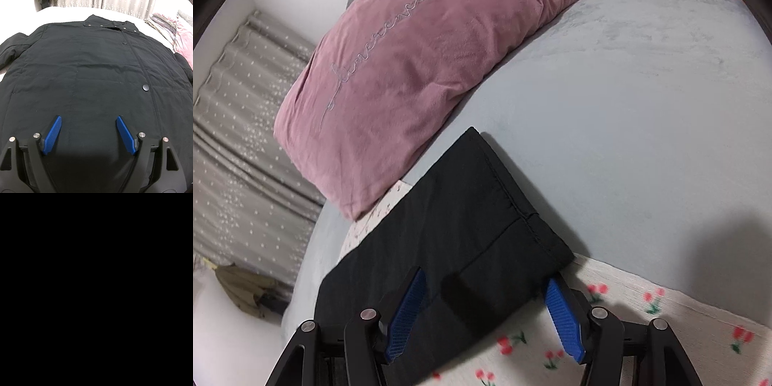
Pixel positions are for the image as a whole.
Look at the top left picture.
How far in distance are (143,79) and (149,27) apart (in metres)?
0.900

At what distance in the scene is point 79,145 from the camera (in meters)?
0.099

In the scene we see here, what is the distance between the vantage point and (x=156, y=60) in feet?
0.739

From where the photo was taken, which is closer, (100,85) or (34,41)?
(100,85)

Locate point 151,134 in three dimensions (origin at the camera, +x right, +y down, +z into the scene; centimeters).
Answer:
(8.5, 5.8, 11.3)

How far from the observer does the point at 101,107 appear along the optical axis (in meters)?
0.129

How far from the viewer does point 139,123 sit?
124 mm

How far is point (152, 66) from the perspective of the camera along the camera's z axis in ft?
0.674

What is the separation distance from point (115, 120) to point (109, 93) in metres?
0.043

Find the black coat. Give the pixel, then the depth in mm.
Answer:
(85, 71), 158 mm

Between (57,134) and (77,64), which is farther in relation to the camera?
(77,64)

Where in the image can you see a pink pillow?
(189, 49)

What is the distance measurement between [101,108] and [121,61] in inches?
4.87

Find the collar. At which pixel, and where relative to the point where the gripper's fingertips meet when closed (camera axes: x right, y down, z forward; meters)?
(111, 25), offset (0.083, -0.333, 0.169)

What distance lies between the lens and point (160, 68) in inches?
8.19

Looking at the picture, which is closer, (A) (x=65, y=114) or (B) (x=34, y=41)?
(A) (x=65, y=114)

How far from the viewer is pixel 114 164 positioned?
9.2 cm

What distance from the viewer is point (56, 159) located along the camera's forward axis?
0.277ft

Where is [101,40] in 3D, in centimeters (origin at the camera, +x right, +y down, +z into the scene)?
(1.8, -15.7, 22.5)

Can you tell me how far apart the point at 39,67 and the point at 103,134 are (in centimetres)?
15.9
